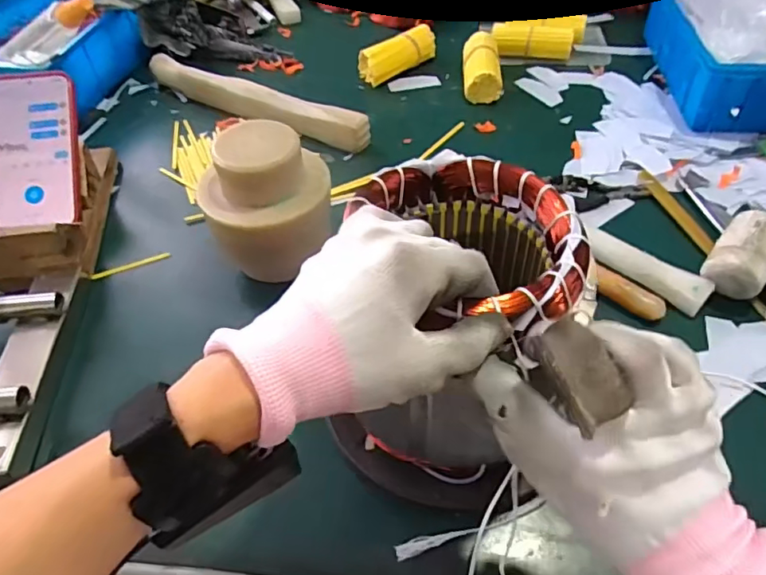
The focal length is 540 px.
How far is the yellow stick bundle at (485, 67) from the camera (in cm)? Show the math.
Opposite edges: (479, 30), (484, 104)
True size ≈ 9.8 cm
Size in pixels = sqrt((484 - 479)^2 + (104 - 30)^2) = 74 px
Distance from the camera = focal length * true size / size in pixels = 540 * 9.8 / 74 = 71.5 cm
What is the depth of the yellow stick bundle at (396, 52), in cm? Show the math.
Opposite edges: (358, 73), (435, 39)
True size ≈ 11.6 cm
Size in pixels = sqrt((435 - 358)^2 + (73 - 39)^2) = 84 px
Distance from the camera = focal length * true size / size in pixels = 540 * 11.6 / 84 = 74.6 cm
